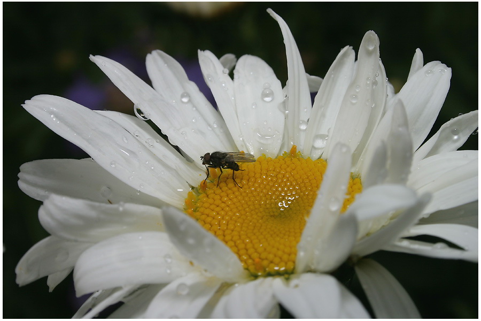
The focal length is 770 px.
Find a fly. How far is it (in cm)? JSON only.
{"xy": [225, 161], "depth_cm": 10.1}
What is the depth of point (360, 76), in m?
0.099
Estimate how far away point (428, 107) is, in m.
0.099
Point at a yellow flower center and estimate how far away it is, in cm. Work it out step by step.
Pixel: (263, 208)
Edge pixels: (204, 228), (358, 178)
Span in the image = √((358 - 204)² + (228 - 178)²) = 162 px
Physical span ≈ 2.1 cm
Depth = focal length × physical span / span in the image = 770 × 2.1 / 162 = 10.0 cm
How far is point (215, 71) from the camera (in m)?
0.110
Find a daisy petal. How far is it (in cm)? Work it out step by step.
Pixel: (108, 146)
Edge pixels: (35, 97), (182, 196)
Span in the image = √((182 - 35)² + (196 - 97)²) = 177 px
Physical span ≈ 2.3 cm
Depth = focal length × physical span / span in the image = 770 × 2.3 / 177 = 10.0 cm
